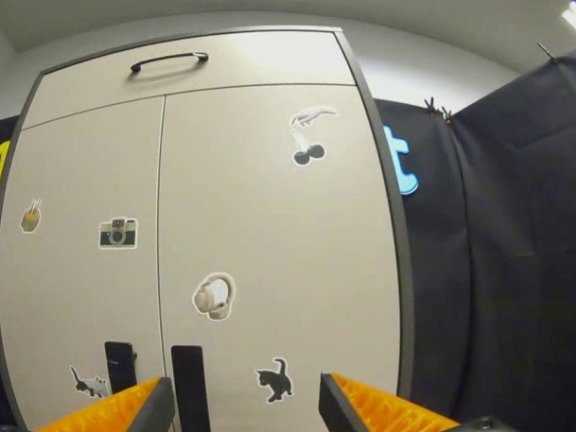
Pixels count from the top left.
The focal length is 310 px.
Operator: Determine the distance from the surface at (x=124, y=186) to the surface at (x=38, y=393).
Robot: Roughly 357 mm.
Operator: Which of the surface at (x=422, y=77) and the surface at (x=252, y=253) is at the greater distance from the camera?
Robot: The surface at (x=422, y=77).
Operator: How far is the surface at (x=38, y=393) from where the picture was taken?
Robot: Roughly 237 mm.
